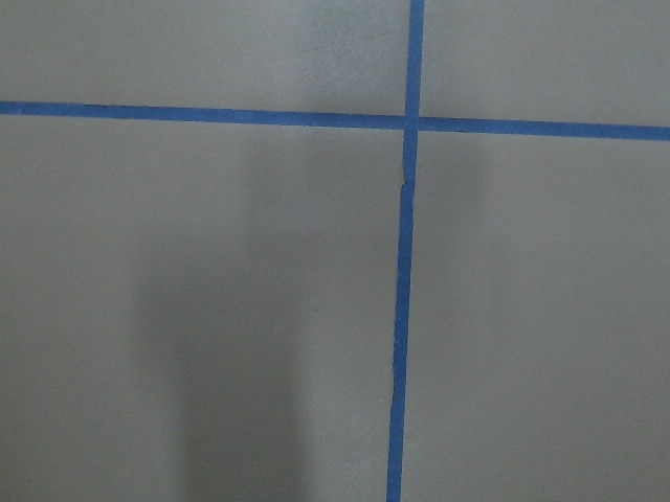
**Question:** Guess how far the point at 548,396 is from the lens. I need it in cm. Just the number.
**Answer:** 34.5

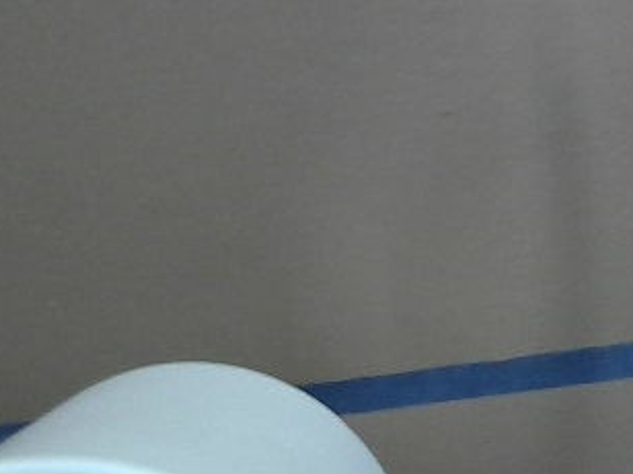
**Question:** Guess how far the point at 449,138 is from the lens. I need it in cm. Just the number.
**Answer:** 27.2

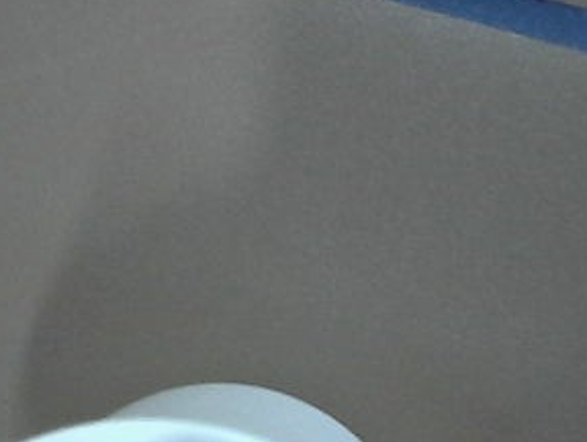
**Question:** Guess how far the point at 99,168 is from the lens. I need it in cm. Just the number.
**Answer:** 21.5

